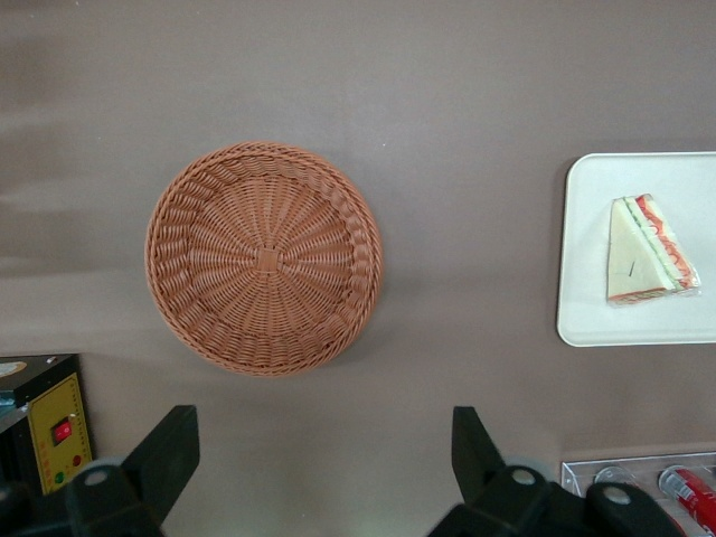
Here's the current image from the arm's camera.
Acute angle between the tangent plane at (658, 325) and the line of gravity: 88 degrees
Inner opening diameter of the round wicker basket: 0.274 metres
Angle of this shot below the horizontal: 80 degrees
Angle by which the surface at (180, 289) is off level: 58 degrees
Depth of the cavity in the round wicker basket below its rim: 0.045 metres
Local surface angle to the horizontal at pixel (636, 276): 88 degrees
